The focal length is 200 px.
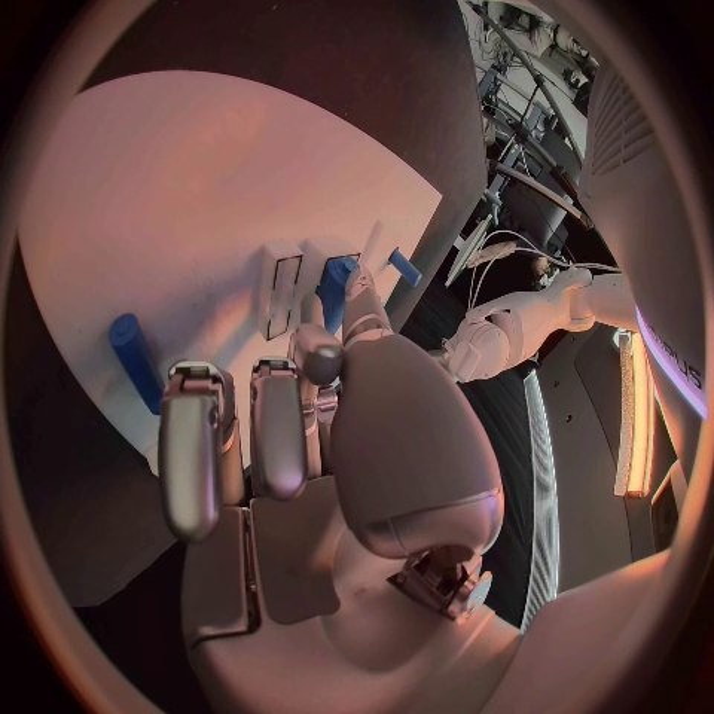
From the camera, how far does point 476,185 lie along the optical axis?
1.189 feet

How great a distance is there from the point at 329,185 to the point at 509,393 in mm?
2711

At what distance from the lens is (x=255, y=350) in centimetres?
14.5

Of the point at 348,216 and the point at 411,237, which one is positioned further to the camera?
the point at 411,237

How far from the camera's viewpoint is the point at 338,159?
0.093 meters

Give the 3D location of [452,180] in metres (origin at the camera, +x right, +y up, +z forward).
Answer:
(0.159, 0.222, 0.244)

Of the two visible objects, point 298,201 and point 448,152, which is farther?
point 448,152

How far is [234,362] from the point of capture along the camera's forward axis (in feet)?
0.433

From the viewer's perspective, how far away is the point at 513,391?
207.0 cm

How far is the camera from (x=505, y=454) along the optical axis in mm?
1370

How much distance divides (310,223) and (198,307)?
0.244 ft

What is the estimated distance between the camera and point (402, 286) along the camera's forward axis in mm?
399

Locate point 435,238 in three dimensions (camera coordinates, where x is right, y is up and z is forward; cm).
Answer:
(17.3, 19.7, 36.7)

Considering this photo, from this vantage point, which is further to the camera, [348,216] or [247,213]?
[348,216]

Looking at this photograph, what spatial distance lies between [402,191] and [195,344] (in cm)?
19.5

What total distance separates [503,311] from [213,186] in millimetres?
422

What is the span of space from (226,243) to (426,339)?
5.126ft

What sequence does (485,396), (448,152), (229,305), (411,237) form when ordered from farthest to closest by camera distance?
(485,396) > (411,237) > (448,152) > (229,305)

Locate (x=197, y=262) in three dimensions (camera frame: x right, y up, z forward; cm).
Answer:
(-6.9, 3.4, 7.0)

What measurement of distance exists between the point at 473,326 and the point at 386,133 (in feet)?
1.020

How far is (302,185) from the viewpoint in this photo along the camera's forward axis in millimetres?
89

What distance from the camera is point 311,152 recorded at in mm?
79

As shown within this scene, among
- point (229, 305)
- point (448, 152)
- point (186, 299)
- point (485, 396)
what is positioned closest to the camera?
point (186, 299)
